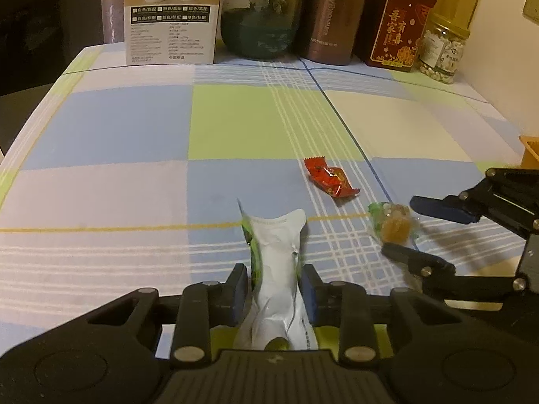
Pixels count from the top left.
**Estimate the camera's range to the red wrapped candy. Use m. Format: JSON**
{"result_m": 0.239}

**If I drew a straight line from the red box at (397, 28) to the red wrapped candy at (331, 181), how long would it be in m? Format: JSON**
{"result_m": 0.390}

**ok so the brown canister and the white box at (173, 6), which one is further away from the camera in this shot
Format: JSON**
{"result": "brown canister"}

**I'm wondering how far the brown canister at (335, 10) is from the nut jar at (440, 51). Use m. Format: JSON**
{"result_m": 0.262}

